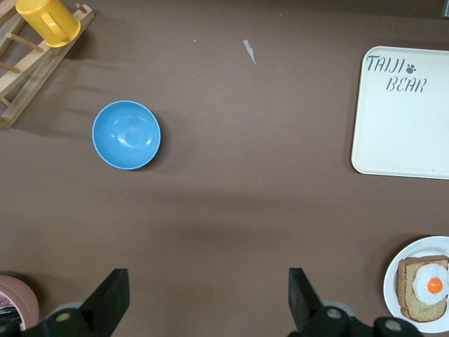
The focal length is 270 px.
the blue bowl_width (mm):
131
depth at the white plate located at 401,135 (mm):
574
